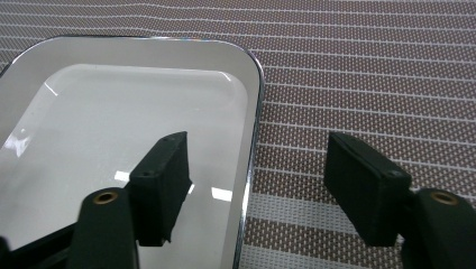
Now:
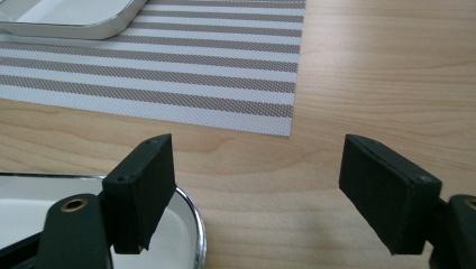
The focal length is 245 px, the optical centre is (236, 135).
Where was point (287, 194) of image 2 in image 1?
out of view
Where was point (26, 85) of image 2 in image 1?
out of view
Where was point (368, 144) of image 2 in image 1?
on the gripper
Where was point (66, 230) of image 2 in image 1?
on the gripper
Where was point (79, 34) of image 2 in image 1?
out of view
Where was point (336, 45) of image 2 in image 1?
out of view
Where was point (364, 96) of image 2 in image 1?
out of view
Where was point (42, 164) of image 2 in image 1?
out of view
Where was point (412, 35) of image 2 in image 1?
out of view
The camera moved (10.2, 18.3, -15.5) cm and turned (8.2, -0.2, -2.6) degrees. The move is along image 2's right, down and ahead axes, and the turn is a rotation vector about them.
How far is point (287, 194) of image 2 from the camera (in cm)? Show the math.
Match in image 1: out of view, so can't triangulate
Estimated depth ≈ 13.4 cm
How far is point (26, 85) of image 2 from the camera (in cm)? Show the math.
Match in image 1: out of view, so can't triangulate
Estimated depth ≈ 20.3 cm
